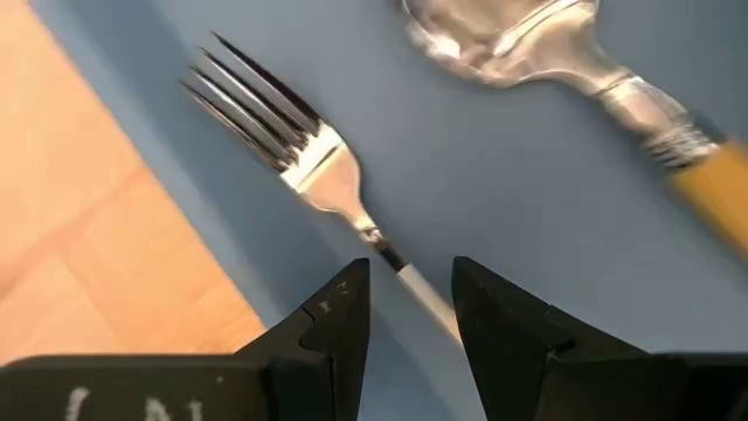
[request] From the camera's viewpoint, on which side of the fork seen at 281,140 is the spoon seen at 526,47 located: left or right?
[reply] Right
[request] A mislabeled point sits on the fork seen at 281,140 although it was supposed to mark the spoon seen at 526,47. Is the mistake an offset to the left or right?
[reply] Left
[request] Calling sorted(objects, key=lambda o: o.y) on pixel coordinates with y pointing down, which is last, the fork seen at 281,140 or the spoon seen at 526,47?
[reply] The fork
